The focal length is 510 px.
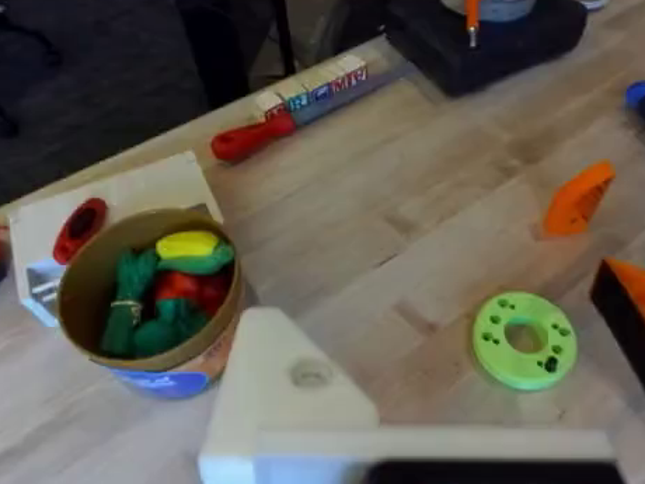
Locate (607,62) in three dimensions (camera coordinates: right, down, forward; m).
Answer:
(0.397, -0.250, 0.683)

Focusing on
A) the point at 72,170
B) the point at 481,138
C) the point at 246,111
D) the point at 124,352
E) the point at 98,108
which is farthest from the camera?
the point at 98,108

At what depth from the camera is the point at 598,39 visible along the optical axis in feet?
2.34

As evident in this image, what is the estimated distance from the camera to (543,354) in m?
0.42

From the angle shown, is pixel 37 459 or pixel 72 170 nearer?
pixel 37 459

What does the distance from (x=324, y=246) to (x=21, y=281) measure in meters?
0.28

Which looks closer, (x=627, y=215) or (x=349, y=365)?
(x=349, y=365)

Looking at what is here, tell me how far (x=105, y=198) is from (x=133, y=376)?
0.21 m

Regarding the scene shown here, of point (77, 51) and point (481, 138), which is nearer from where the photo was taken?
point (481, 138)

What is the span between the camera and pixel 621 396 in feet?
1.37

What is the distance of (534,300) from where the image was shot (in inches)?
17.91

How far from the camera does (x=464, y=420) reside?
1.368ft

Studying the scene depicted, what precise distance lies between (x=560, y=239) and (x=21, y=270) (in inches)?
20.42

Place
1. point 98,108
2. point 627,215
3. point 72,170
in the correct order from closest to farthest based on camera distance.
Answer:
point 627,215 < point 72,170 < point 98,108

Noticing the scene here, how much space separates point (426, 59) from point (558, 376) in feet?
1.42

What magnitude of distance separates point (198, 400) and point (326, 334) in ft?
0.41

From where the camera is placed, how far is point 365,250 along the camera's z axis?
1.730 feet

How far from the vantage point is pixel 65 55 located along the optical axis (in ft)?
7.76

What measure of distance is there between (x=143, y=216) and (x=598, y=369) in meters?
0.42

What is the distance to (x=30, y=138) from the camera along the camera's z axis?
6.782 ft

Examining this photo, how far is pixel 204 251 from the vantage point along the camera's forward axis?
409 mm

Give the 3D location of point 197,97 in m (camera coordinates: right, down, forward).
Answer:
(-0.508, -0.590, 2.147)

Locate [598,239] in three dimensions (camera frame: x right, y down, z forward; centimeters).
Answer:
(28.9, -0.3, 51.4)
